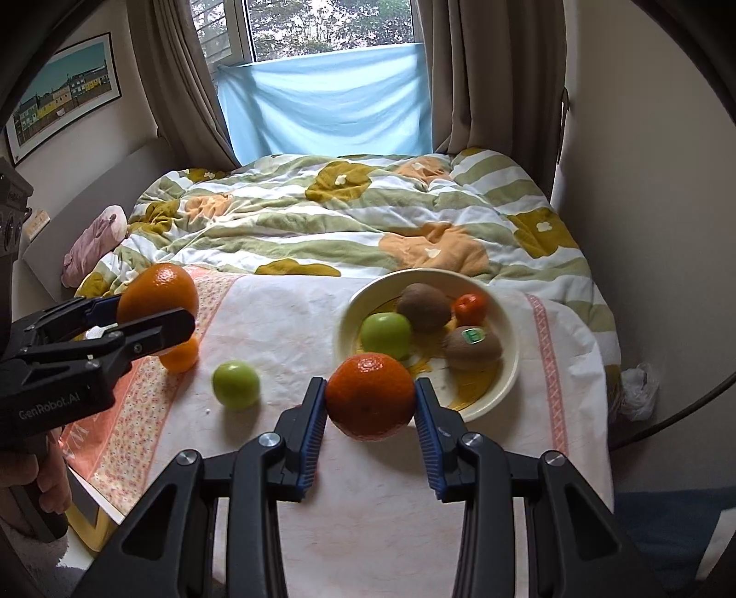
**Estimate, in the real 3D scene, the distance from the small mandarin @ 470,307 to the green apple @ 385,335. Measure in centimeters. A rough figure will do.**
10

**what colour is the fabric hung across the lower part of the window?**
it's light blue.

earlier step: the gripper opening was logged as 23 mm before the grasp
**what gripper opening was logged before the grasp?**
23 mm

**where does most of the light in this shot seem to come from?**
it looks like daylight coming in through the window at the back.

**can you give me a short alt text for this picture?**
two black grippers each hold an orange fruit over a cloth-covered table with a bowl of fruit, with a bed and window behind.

